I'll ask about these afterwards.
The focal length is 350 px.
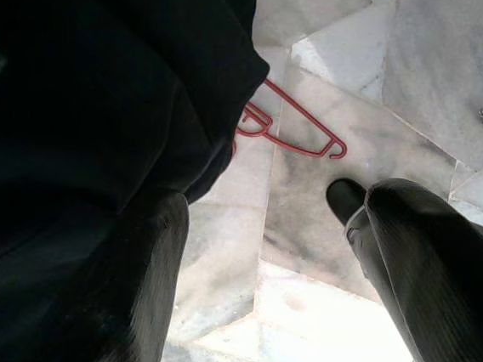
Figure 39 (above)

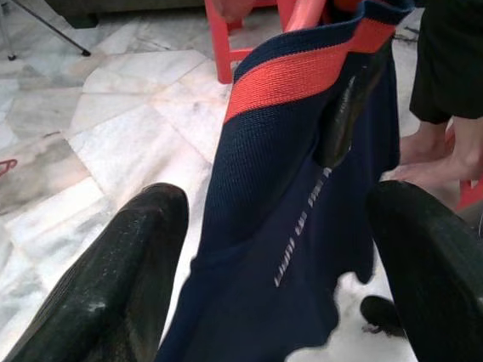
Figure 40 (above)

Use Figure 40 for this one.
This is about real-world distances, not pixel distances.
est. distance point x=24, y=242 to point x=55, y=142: 15 inches
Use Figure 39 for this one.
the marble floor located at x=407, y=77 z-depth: 22 inches
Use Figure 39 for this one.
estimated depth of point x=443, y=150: 22 inches
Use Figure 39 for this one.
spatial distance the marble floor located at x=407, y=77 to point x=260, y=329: 21 inches
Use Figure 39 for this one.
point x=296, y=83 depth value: 24 inches
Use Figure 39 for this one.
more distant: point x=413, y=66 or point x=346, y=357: point x=346, y=357
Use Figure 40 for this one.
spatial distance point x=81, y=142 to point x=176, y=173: 16 inches
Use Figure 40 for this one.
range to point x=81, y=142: 49 inches
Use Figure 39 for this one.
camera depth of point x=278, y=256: 26 inches
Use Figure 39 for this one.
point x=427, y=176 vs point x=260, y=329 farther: point x=260, y=329
